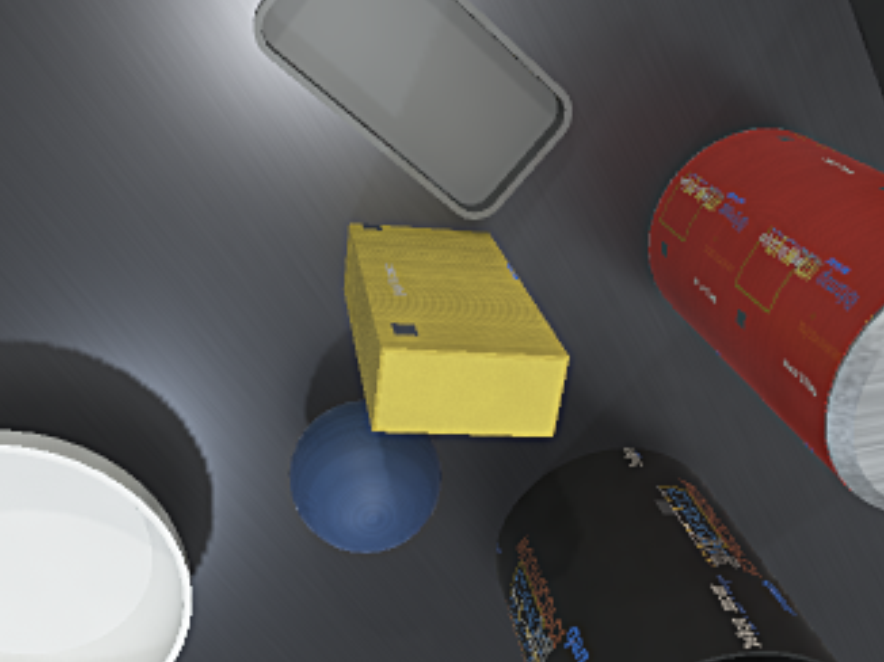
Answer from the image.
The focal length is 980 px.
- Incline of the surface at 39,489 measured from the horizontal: 0 degrees
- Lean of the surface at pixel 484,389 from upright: 90 degrees
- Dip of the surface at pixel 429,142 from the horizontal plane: 0 degrees
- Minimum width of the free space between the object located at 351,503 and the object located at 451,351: 1.2 in
